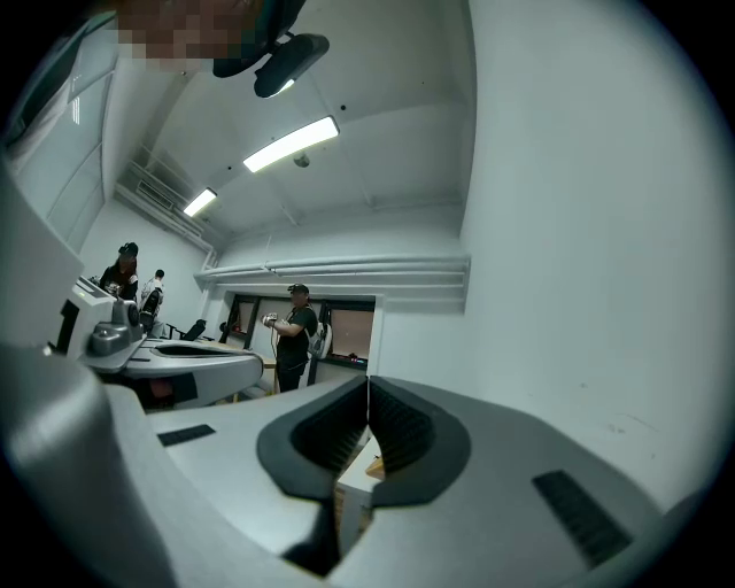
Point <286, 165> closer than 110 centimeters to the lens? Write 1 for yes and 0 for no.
0
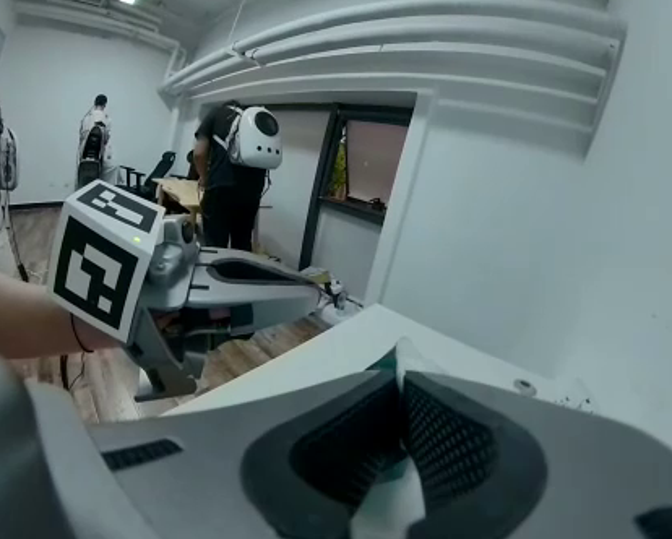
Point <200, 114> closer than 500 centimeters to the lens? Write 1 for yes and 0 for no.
1
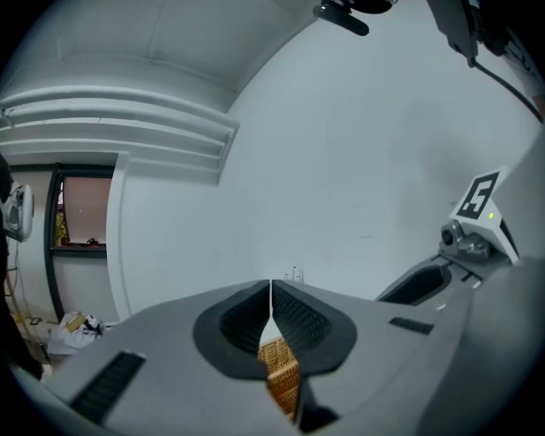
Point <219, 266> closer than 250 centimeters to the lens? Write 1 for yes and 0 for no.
1
